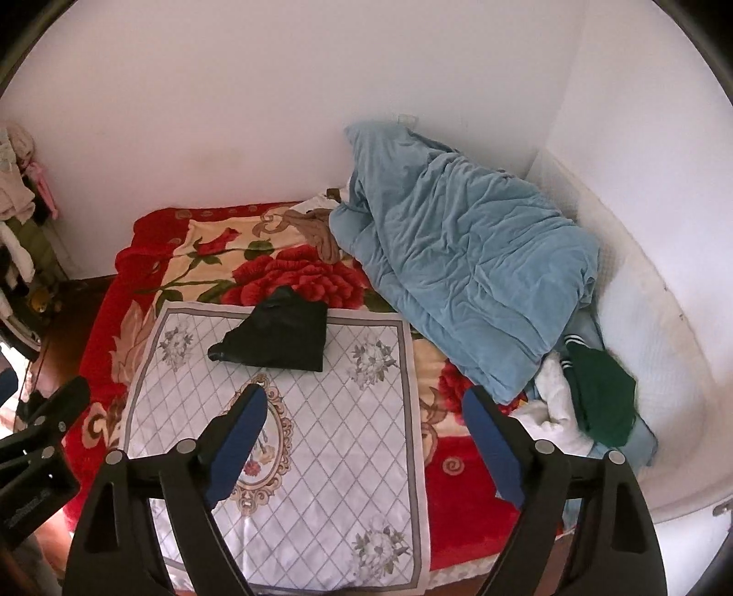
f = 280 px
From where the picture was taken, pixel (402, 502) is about 0.63 metres away.
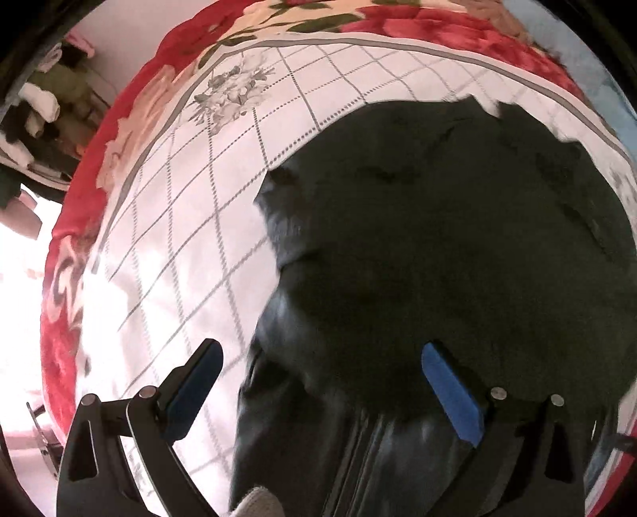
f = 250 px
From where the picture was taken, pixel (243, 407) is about 0.14 metres away.
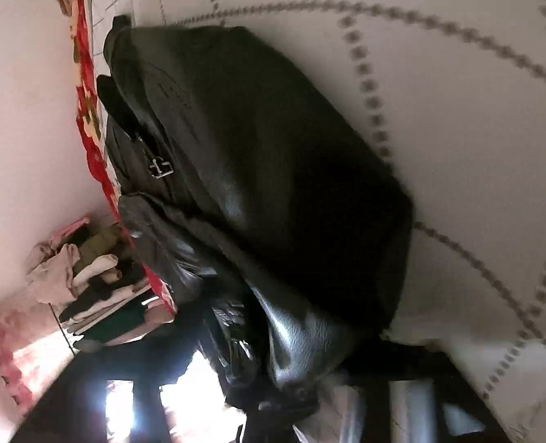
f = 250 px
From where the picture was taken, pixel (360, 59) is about 0.07 metres away.
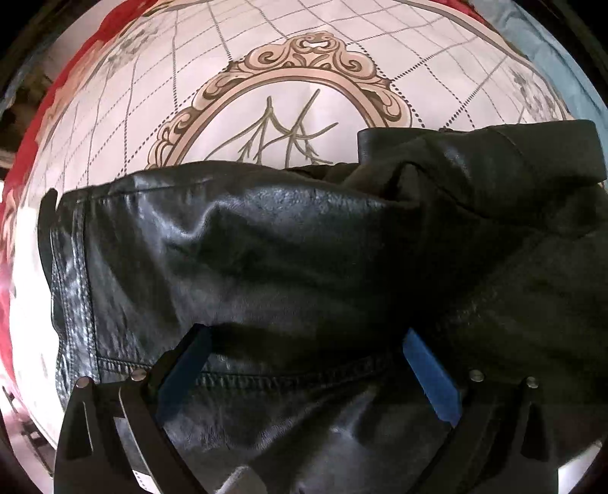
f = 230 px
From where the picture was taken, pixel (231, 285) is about 0.11 metres away.
